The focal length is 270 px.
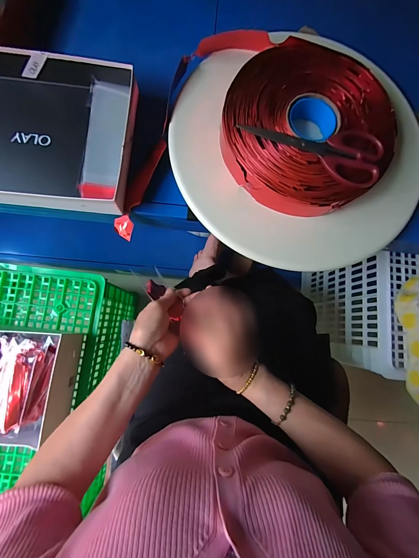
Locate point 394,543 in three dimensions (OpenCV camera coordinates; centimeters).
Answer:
(15.8, 22.5, 23.3)

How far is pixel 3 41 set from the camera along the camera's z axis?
40.7 cm

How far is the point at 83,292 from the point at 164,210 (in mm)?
331

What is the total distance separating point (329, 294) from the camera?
2.578 ft

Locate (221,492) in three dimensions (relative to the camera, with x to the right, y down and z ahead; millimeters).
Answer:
(10, 174, 223)

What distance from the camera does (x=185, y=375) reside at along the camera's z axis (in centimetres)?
48.6

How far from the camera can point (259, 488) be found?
22.9 cm

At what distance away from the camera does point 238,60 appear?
442mm

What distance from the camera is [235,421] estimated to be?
0.363m

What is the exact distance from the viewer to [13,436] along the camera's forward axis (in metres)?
0.497

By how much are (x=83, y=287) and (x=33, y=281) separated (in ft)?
0.372

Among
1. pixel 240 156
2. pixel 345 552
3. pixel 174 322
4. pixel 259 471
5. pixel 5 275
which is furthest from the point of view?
pixel 5 275

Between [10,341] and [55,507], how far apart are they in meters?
0.356

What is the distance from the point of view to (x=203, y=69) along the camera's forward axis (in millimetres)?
445

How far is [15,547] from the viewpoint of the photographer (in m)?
0.223

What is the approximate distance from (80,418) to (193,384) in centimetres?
20.5

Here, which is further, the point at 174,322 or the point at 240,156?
the point at 174,322

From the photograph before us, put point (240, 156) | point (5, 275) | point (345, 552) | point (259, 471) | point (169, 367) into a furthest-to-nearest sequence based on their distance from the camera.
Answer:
point (5, 275)
point (169, 367)
point (240, 156)
point (259, 471)
point (345, 552)

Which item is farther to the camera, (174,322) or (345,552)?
(174,322)

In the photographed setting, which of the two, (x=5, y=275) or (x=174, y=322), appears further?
(x=5, y=275)

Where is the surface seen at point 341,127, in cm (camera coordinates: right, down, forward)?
(19.3, -22.1, 40.1)

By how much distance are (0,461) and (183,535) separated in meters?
0.603

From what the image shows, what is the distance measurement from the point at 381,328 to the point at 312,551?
0.455 metres
